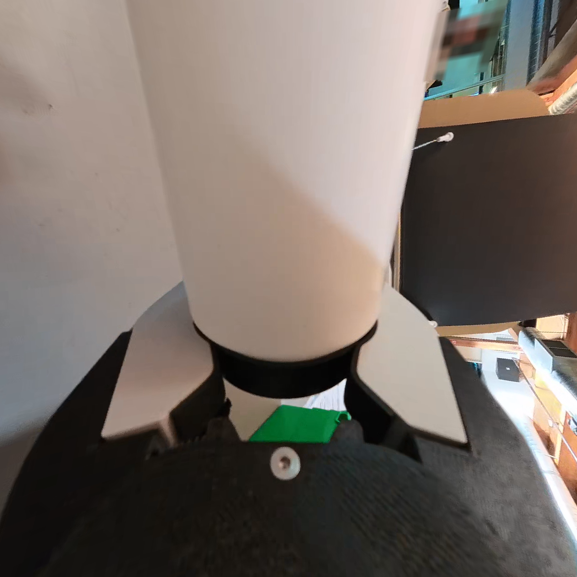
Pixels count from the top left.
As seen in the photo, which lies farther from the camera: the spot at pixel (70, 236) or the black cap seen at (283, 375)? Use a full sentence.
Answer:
Ranking the spot at pixel (70, 236) and the black cap seen at (283, 375) by depth, the farther comes out as the spot at pixel (70, 236).
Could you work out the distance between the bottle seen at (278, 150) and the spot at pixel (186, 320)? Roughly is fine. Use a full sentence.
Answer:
The direct distance between the bottle seen at (278, 150) and the spot at pixel (186, 320) works out to 7 centimeters.
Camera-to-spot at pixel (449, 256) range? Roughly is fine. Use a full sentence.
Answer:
The range from the camera to the spot at pixel (449, 256) is 38 centimeters.
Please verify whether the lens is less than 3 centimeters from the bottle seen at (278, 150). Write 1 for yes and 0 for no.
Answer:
0
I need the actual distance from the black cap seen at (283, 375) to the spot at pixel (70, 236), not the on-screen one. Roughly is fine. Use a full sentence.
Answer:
A straight line from the black cap seen at (283, 375) to the spot at pixel (70, 236) would be 16 centimeters long.
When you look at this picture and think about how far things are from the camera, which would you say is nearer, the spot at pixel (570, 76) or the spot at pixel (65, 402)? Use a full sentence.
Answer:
Between the spot at pixel (570, 76) and the spot at pixel (65, 402), the one that comes first in depth is the spot at pixel (65, 402).
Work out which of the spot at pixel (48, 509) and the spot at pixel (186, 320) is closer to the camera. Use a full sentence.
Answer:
Checking the spot at pixel (48, 509) against the spot at pixel (186, 320), the one with less depth is the spot at pixel (48, 509).
